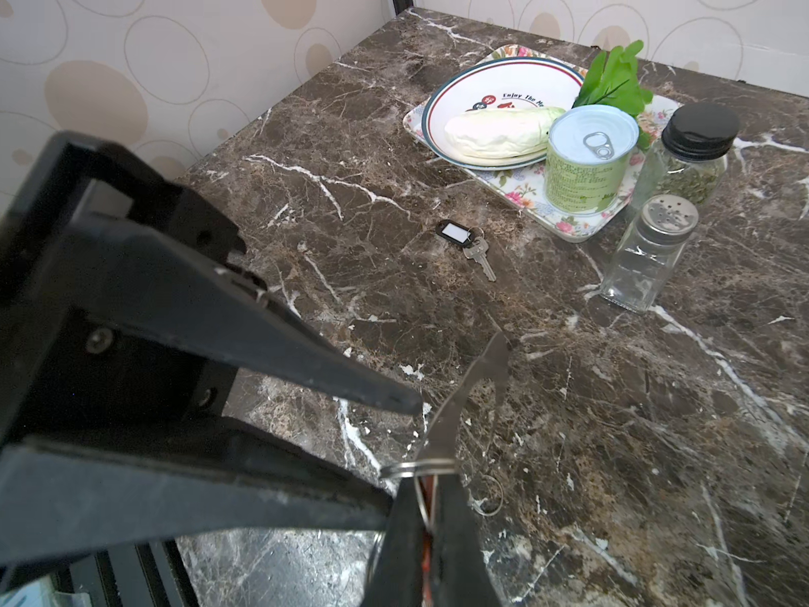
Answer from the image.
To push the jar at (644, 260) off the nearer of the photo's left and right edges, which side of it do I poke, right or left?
left
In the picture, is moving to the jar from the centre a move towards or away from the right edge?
towards
